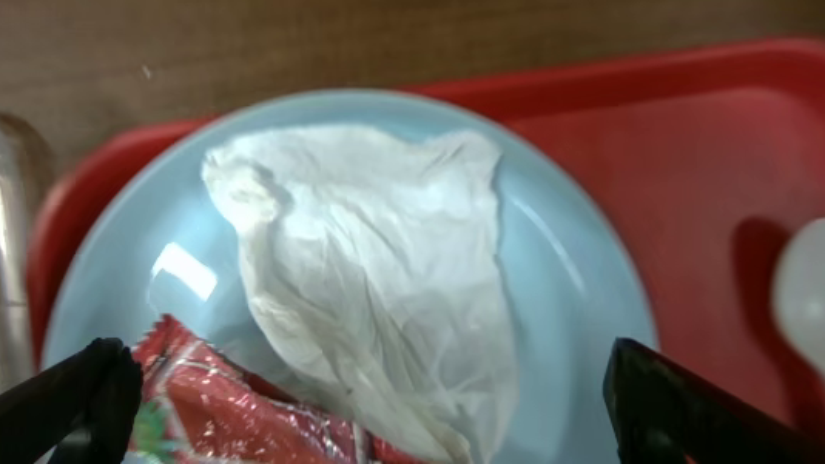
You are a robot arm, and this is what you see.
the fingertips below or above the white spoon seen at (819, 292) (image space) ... below
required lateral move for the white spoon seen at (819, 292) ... right
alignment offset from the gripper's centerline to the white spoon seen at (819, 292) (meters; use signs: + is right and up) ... [0.164, -0.042]
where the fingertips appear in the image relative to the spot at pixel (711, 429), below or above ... above
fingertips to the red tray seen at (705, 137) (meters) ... 0.170
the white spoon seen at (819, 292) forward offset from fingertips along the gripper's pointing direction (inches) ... 3.0
